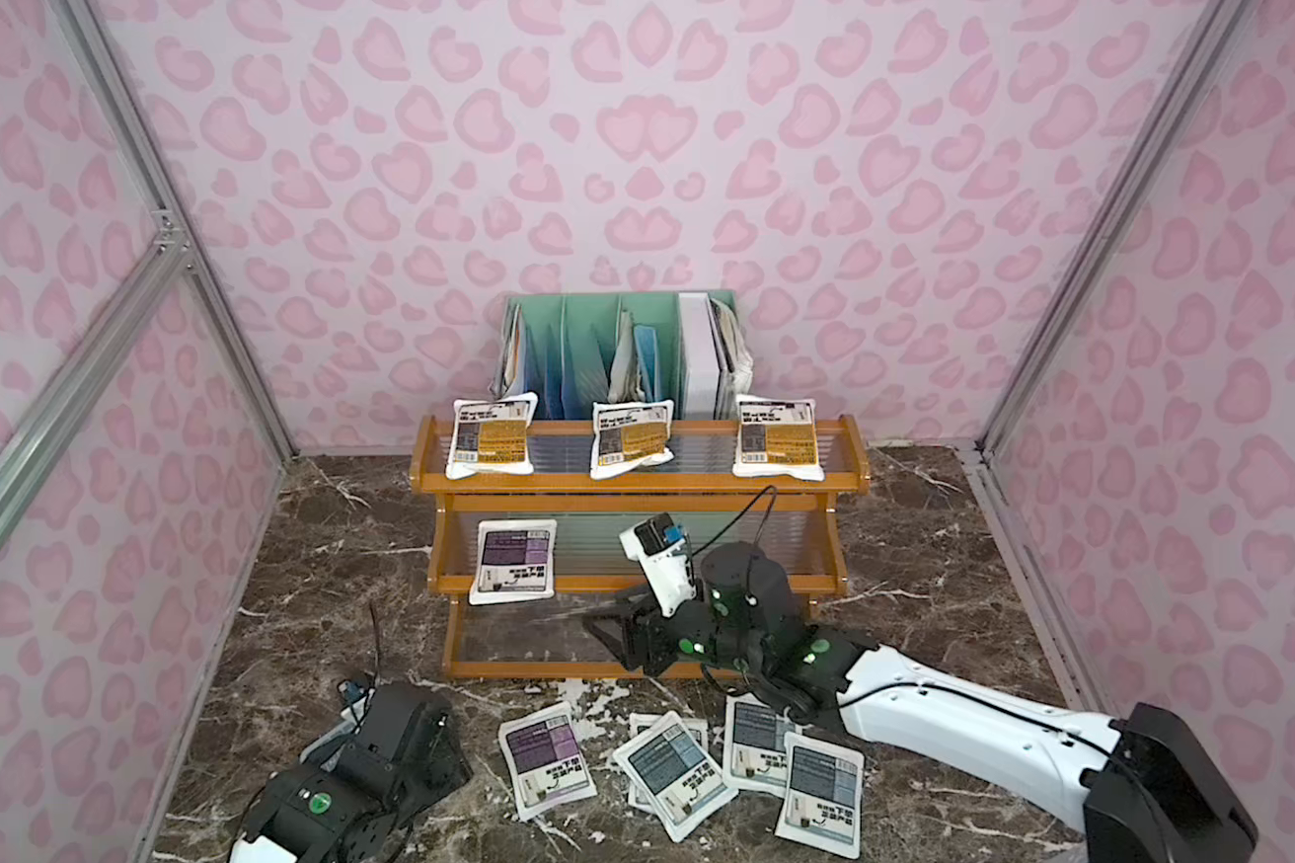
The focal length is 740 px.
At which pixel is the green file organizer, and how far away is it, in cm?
(690, 351), 97.6 cm
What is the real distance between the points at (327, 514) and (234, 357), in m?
0.267
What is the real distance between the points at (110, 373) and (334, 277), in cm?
33.8
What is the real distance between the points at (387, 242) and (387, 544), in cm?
43.4
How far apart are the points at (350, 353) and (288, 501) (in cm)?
25.8
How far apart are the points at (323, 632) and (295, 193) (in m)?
0.580
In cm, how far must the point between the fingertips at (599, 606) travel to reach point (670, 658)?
10.4
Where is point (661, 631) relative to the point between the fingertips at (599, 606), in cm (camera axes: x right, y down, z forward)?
6.0, 1.3, -8.5
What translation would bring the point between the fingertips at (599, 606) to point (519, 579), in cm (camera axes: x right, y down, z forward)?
-9.4, -2.2, 7.8
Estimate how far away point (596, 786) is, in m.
0.874
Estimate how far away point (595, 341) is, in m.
1.079
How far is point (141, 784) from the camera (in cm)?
91.2
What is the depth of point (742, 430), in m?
0.827
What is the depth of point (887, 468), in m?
1.209
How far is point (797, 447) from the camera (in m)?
0.806
